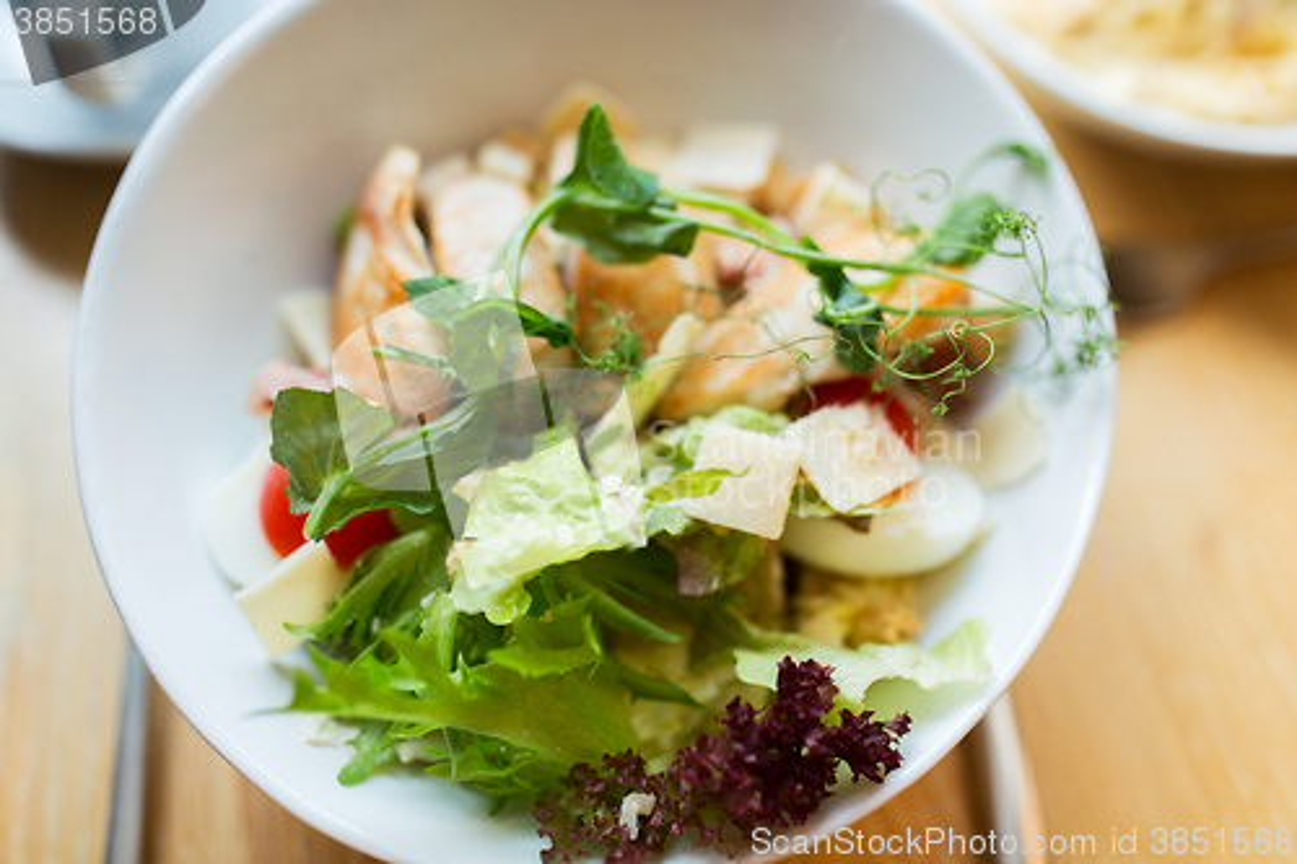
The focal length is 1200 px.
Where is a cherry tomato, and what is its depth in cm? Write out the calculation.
Position in the image: (335, 540)
Opposite edges: (260, 507), (395, 538)
Apparent size = √((395 - 260)² + (538 - 507)²) = 139 px
Physical size ≈ 2.8 cm
Distance = focal length · physical size / apparent size = 1200 · 2.8 / 139 = 24.2 cm
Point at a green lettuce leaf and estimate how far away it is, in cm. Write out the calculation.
Position in the image: (475, 701)
Opposite edges: (297, 673), (629, 725)
Apparent size = √((629 - 297)² + (725 - 673)²) = 336 px
Physical size ≈ 5.9 cm
Distance = focal length · physical size / apparent size = 1200 · 5.9 / 336 = 21.1 cm
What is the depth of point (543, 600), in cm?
22.2
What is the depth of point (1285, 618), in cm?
28.9
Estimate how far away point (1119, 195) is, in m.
0.323
